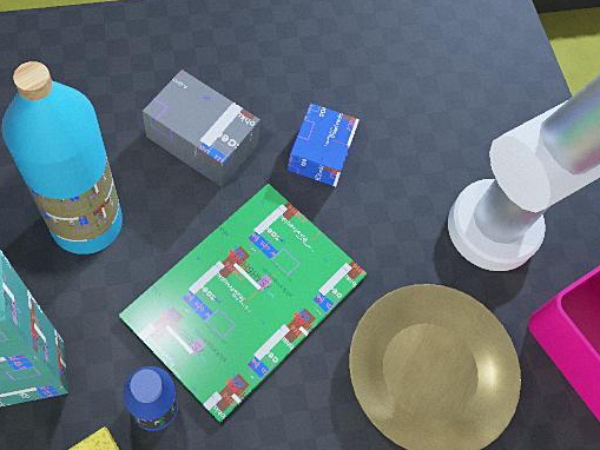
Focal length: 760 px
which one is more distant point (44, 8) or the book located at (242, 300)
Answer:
point (44, 8)
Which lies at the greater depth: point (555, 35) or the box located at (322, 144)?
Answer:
point (555, 35)
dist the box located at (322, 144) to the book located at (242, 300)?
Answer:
22.0cm
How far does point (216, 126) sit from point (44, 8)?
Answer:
34.1cm
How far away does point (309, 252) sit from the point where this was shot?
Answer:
92.5cm
